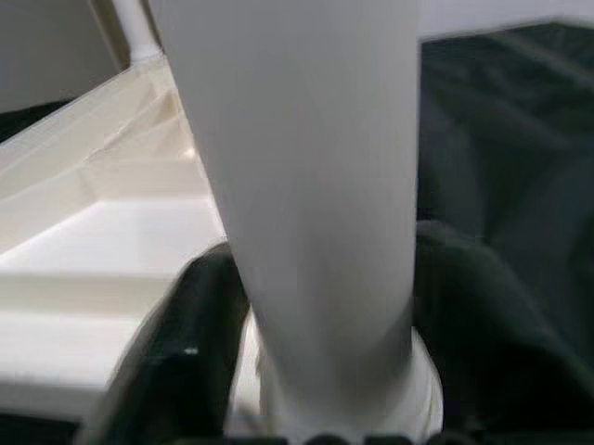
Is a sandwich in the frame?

no

Give a pixel on a leg, and its distance along the optical axis in centimetres.

[316, 186], 5 centimeters

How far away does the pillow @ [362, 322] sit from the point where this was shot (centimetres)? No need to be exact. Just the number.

not in view

